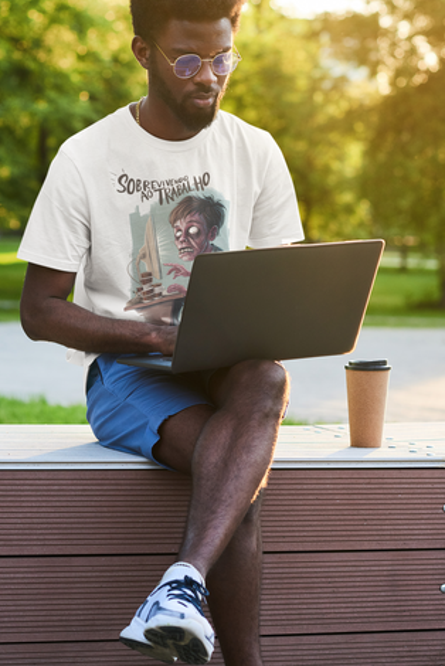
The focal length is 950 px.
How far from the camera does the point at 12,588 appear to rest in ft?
8.06

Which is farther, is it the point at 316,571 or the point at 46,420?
the point at 46,420

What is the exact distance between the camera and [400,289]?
1377 inches

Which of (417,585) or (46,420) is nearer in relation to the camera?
(417,585)

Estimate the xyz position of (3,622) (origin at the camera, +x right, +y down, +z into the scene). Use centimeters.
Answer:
(-56, 74, 246)

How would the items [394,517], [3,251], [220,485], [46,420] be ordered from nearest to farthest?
1. [220,485]
2. [394,517]
3. [46,420]
4. [3,251]

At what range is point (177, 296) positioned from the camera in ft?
8.90

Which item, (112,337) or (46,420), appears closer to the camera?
(112,337)

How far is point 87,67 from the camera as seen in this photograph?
68.7ft

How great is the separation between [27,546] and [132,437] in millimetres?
384

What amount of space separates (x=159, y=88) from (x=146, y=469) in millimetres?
1082

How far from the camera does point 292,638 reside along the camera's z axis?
2.61 metres

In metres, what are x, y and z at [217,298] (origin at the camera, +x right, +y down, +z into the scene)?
(-0.01, -0.08, 2.22)

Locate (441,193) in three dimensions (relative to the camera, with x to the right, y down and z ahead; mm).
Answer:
(5519, -3518, 23986)

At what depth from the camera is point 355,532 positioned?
103 inches

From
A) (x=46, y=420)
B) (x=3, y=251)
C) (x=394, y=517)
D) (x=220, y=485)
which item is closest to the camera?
(x=220, y=485)

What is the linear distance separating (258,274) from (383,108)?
897 inches

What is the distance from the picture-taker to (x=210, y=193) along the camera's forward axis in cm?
278

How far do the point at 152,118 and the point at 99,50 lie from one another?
1890 centimetres

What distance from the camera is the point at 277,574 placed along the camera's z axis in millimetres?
2593

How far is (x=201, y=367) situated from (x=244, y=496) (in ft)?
1.12

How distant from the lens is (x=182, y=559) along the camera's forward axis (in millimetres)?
2161

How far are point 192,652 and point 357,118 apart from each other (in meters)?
23.8
